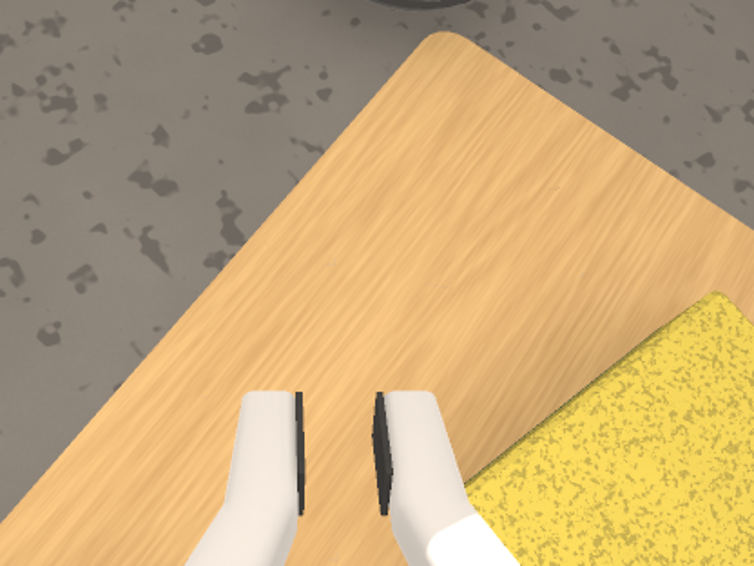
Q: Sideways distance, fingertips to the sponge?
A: right 9.2 cm
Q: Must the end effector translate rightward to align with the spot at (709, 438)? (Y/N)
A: Y
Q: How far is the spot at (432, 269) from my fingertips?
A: 15.0 cm
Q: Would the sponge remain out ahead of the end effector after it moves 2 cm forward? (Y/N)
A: Y
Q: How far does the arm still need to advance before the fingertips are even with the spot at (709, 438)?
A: 6.3 cm
